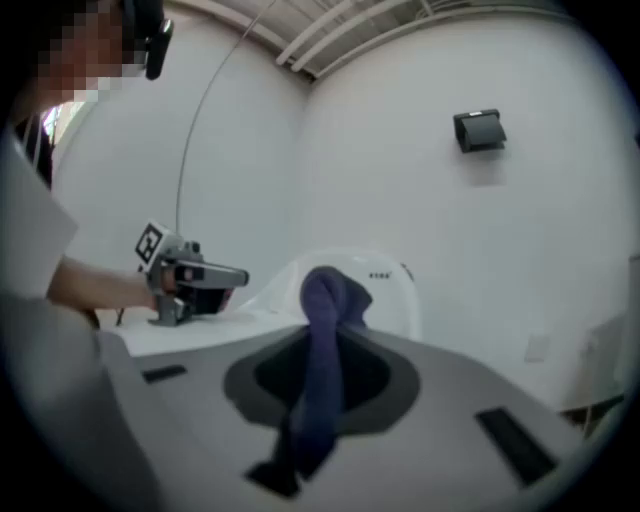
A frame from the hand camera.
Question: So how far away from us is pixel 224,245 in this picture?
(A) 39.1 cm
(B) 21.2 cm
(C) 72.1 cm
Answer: (C)

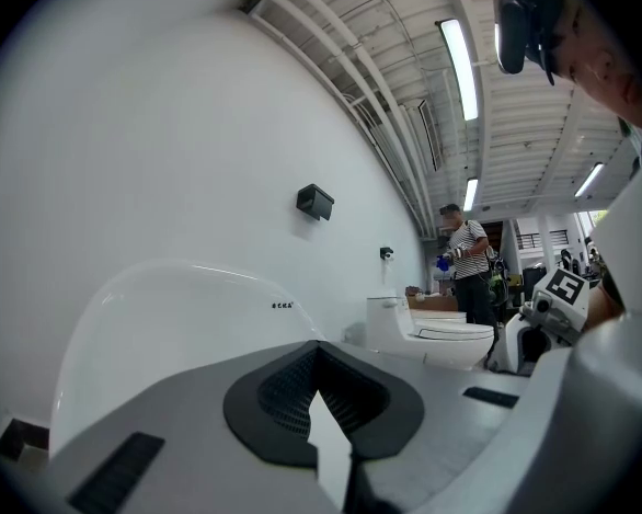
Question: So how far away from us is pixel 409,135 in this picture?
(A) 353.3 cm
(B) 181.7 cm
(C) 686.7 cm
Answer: (B)

